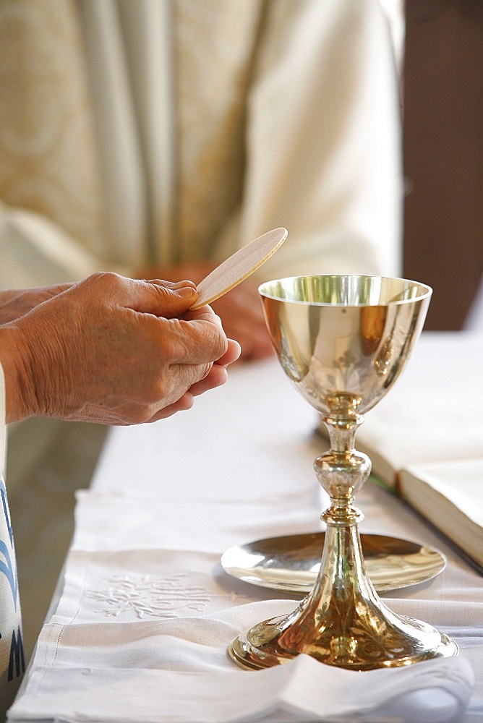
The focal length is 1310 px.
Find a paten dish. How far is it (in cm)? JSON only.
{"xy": [306, 562], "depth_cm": 86.0}
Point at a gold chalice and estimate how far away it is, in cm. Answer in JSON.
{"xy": [342, 388], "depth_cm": 72.2}
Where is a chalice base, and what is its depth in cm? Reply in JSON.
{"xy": [341, 622], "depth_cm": 73.4}
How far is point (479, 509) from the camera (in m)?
0.875
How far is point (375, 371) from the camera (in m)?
0.717
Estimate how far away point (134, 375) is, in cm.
79.9
